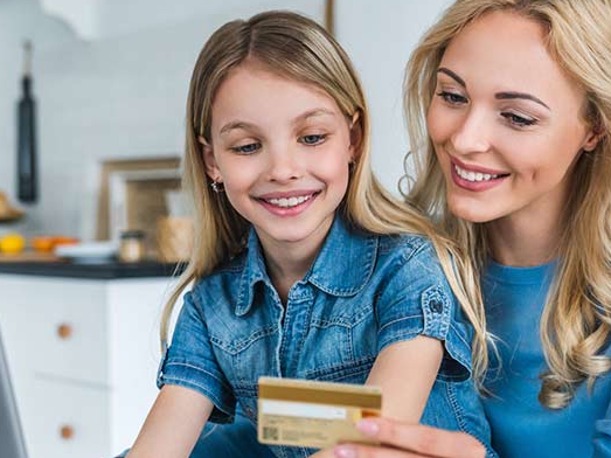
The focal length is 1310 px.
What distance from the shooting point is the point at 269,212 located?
1.34 meters

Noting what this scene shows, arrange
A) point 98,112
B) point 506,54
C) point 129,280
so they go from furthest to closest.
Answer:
point 98,112, point 129,280, point 506,54

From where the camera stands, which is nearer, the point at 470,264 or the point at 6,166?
the point at 470,264

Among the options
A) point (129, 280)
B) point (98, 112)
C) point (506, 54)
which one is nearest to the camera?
point (506, 54)

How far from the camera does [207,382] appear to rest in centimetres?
136

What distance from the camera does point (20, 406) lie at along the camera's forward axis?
10.7ft

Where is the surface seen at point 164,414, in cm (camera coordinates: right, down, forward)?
(-14, 19, 133)

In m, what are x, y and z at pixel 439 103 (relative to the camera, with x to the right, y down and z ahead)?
(0.14, -0.13, 1.40)

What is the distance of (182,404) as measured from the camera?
1346 millimetres

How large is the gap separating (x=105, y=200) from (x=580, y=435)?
8.92ft

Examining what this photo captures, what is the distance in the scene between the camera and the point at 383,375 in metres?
1.22

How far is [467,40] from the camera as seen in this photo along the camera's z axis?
136 cm

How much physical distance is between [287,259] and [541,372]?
0.30 metres

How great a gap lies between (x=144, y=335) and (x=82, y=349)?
0.16m

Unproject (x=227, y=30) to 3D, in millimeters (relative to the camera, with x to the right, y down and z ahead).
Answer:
(-85, -215, 1426)

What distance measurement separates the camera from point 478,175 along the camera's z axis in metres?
1.36

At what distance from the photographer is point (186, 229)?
3.11 m

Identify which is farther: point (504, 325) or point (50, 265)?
point (50, 265)

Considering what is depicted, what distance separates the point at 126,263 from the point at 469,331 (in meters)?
1.78

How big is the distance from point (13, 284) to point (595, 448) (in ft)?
7.27

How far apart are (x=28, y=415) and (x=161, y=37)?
3.61ft

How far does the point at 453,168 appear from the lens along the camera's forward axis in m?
1.39
